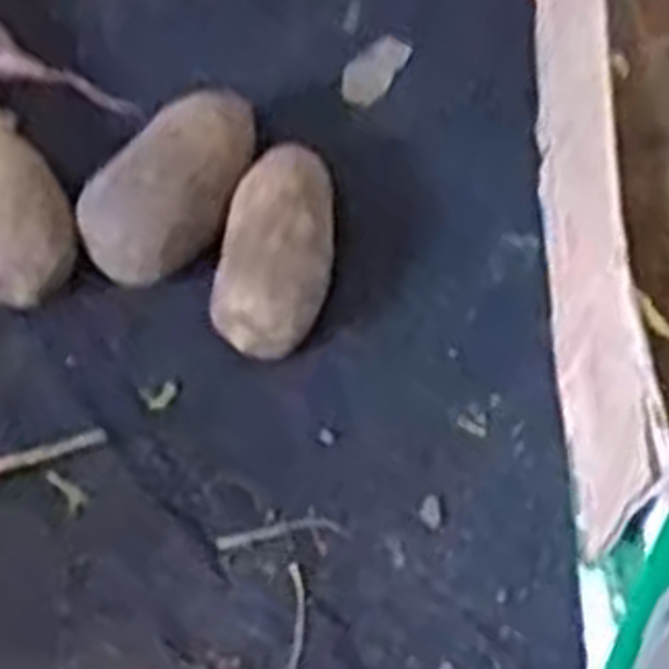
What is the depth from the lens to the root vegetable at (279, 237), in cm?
91.0
